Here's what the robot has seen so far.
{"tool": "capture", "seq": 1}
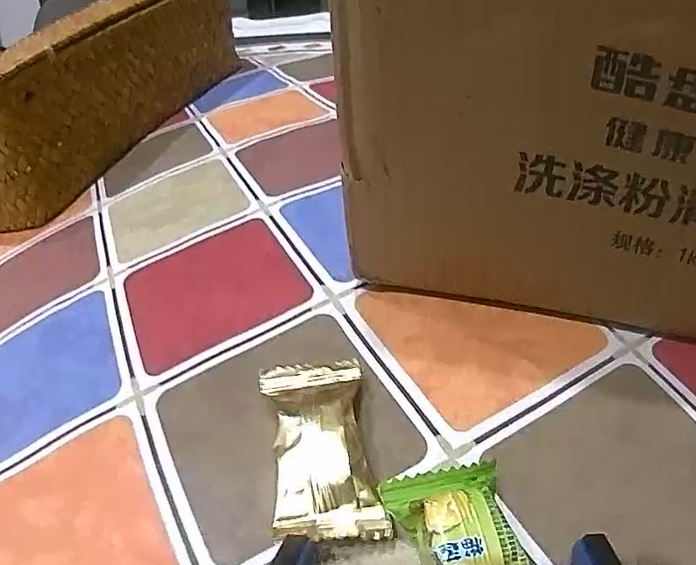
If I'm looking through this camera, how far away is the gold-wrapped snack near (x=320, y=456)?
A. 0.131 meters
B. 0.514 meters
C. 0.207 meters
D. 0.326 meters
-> A
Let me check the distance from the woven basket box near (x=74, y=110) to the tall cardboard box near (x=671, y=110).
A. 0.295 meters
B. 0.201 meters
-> A
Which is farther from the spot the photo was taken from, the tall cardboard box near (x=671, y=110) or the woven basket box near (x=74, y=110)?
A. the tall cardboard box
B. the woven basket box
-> B
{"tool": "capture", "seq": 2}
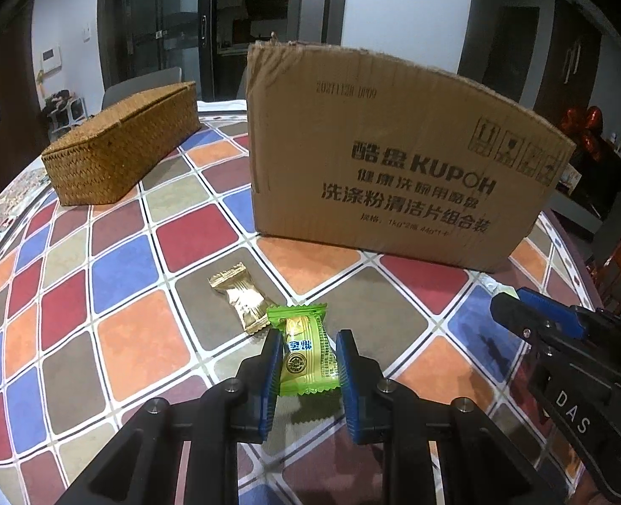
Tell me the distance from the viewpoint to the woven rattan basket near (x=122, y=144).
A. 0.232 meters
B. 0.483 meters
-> A
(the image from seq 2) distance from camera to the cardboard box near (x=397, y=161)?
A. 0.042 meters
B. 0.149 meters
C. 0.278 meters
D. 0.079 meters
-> B
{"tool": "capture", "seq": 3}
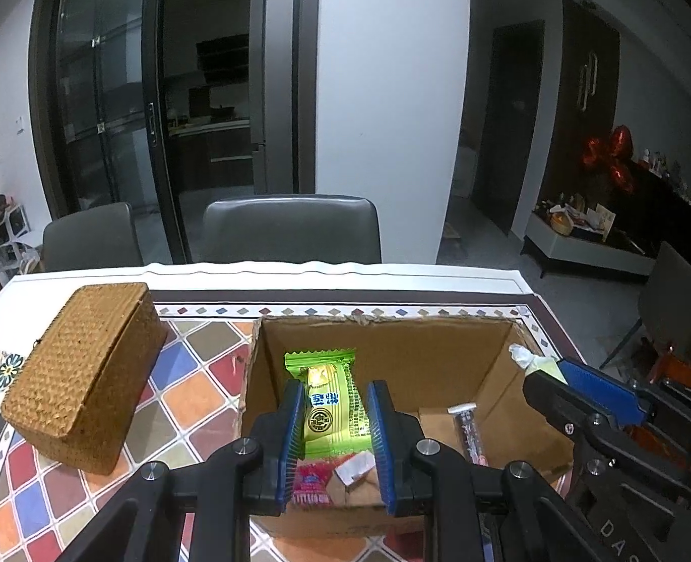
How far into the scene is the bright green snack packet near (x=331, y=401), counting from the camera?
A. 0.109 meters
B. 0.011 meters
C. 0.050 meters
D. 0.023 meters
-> A
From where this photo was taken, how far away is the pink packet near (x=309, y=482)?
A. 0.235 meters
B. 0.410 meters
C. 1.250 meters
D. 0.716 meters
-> A
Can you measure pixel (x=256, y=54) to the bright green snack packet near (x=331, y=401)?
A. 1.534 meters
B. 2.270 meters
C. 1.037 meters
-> A
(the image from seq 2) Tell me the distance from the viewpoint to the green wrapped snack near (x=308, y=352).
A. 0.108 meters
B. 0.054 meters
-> A
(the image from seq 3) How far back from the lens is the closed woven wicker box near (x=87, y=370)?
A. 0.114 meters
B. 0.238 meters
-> B
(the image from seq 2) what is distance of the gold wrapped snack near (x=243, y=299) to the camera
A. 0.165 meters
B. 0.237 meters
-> A
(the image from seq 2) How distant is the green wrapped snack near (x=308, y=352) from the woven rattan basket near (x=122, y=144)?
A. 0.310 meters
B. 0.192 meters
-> A
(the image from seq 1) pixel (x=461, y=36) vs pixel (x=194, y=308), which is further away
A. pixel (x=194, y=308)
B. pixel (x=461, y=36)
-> A
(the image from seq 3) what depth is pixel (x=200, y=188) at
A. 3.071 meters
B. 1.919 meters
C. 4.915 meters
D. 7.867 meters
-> A
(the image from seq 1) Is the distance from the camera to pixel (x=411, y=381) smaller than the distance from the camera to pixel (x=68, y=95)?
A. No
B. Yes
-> B
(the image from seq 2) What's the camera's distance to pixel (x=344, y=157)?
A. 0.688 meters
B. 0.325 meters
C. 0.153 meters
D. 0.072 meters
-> C
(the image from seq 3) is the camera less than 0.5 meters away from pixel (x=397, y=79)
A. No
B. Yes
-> A
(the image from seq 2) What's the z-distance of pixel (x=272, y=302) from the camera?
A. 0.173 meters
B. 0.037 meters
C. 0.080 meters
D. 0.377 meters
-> A
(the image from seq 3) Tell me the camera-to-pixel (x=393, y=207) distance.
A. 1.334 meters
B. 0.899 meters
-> A
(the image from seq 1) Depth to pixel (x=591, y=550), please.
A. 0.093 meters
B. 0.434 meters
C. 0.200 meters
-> A
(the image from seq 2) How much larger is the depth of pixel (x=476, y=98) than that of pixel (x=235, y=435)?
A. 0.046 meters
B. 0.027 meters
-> A
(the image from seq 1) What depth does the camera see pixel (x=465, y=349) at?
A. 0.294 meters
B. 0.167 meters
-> B
